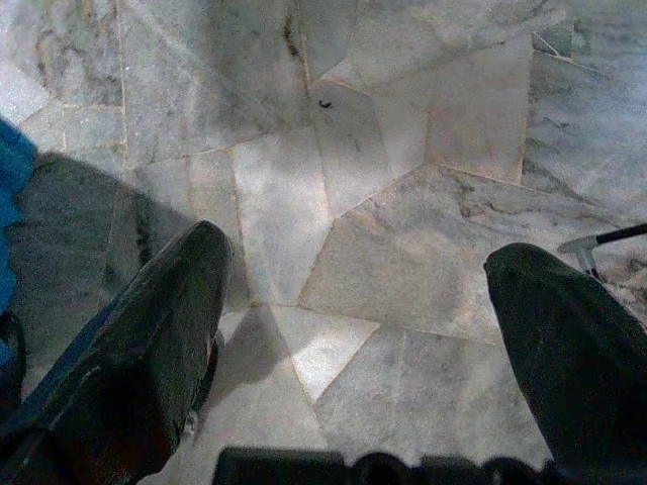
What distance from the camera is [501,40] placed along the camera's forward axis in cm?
82.1

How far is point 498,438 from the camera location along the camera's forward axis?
711 mm

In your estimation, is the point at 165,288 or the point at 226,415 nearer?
the point at 165,288

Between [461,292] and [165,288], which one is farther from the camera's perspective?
[461,292]

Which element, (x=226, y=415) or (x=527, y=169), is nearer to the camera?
(x=226, y=415)

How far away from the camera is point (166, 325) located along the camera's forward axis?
0.212ft

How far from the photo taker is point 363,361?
0.682 metres

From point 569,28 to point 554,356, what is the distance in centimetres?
103.5

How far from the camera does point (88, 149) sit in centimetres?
64.1

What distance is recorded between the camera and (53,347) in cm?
60.3

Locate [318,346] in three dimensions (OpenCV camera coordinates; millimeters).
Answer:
(-7, 175, 672)

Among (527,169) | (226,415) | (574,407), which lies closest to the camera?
(574,407)

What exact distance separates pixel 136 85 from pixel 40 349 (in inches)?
17.03

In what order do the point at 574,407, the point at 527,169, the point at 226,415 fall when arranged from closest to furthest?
the point at 574,407 → the point at 226,415 → the point at 527,169

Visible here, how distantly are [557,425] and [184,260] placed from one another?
76mm

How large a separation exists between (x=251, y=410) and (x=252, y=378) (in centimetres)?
4.9

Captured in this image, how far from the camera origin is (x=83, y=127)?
2.112 ft

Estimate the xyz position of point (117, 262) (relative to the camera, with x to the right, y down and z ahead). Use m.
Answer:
(-0.317, 0.036, 0.631)

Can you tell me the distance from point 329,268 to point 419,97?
1.191 feet

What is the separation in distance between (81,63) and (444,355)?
0.772 metres

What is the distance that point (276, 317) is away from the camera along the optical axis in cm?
66.4

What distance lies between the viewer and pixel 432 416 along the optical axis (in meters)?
0.693

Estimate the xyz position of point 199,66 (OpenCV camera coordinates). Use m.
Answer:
(-0.209, -0.292, 0.691)
